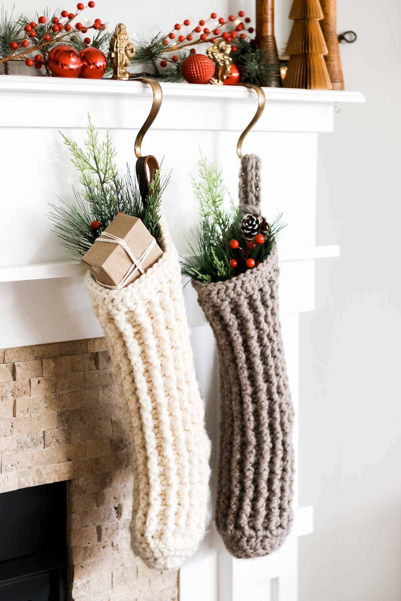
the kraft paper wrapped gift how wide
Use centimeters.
7.3
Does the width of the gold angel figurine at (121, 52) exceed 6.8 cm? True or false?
false
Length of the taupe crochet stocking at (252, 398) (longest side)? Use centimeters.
58.5
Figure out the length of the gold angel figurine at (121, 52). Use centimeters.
7.6
